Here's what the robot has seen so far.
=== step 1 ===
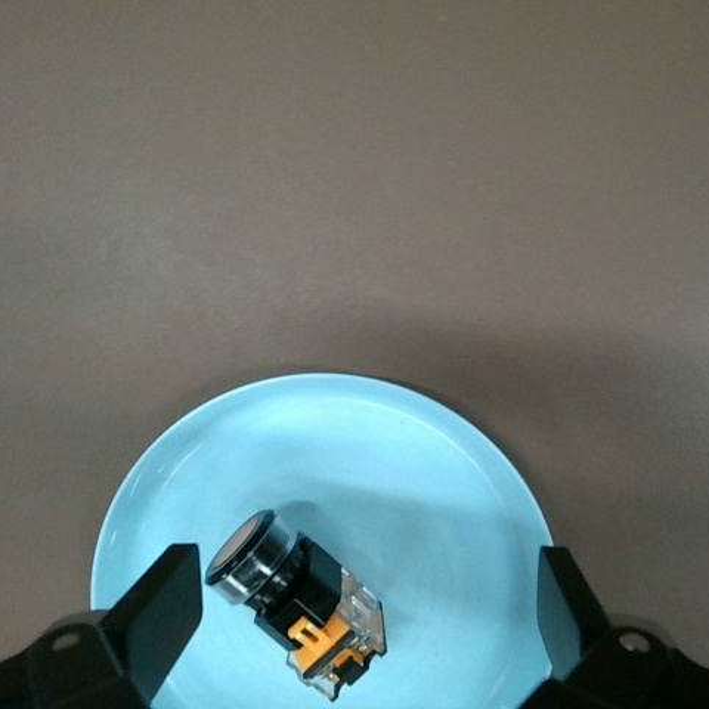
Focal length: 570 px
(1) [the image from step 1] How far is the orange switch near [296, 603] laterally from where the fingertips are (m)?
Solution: My estimate is 0.029m to the left.
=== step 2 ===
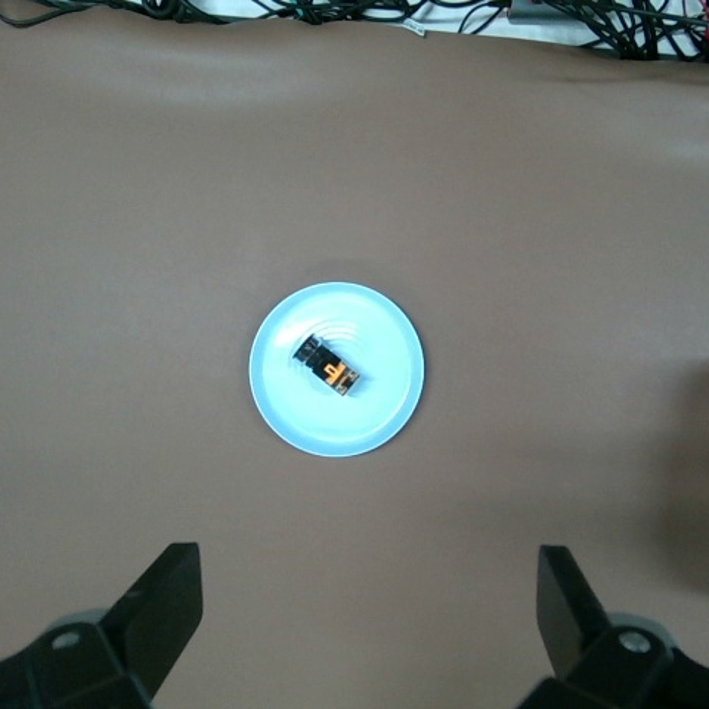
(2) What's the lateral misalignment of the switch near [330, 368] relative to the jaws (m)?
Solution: Should be 0.067m to the left.
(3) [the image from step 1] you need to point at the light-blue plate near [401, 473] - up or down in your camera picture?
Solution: Nudge it up.
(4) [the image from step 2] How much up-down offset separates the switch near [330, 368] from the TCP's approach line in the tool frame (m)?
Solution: Should be 0.017m up.
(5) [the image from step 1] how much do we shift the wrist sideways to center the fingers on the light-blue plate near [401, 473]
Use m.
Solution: Something like 0.009m to the right.
